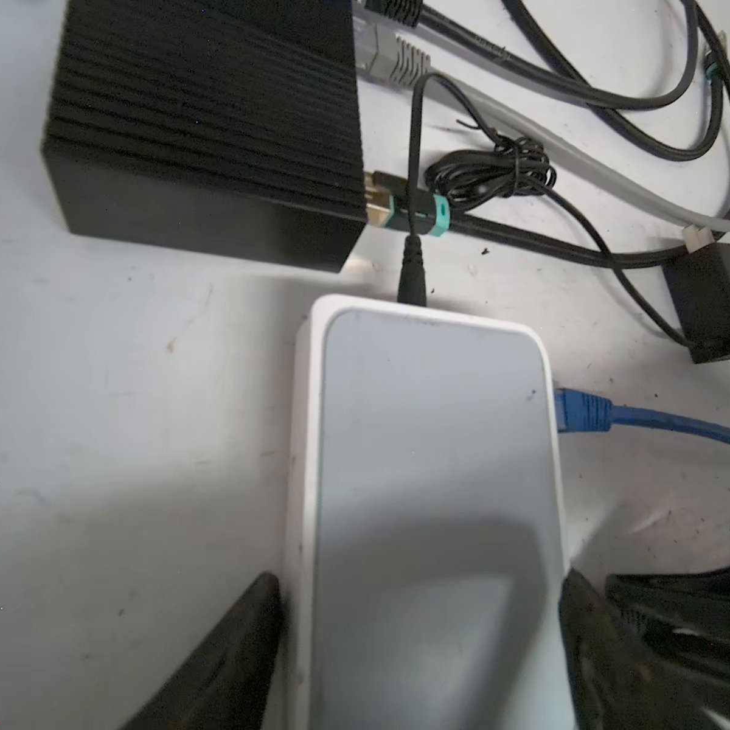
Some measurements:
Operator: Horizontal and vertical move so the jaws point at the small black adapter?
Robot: That's 14.1 cm right and 2.4 cm up.
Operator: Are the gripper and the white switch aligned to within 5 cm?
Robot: Yes.
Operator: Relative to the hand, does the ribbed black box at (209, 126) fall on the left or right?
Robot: Pretty sure it's left.
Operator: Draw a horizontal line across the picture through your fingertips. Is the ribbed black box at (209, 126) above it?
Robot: Yes.
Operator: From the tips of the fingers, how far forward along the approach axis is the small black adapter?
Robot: That'd be 11.3 cm.
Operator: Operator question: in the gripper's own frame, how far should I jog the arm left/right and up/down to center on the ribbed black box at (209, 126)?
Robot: It's 4.6 cm left and 9.0 cm up in the gripper's frame.
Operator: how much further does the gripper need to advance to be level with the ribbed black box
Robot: 4.4 cm in the pointing direction.
